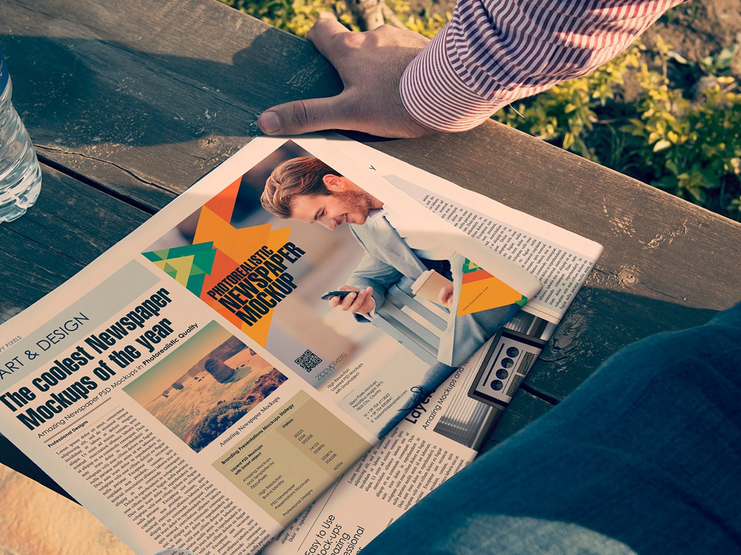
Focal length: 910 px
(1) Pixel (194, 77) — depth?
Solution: Roughly 69.9 cm
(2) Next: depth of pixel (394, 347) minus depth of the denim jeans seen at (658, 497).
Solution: Roughly 14.0 cm
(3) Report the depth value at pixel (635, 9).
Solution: Roughly 59.5 cm
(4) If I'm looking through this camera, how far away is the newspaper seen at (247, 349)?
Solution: Roughly 60.5 cm
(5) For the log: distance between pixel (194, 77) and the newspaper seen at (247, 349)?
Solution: Roughly 23.3 cm
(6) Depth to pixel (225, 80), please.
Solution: Roughly 70.1 cm
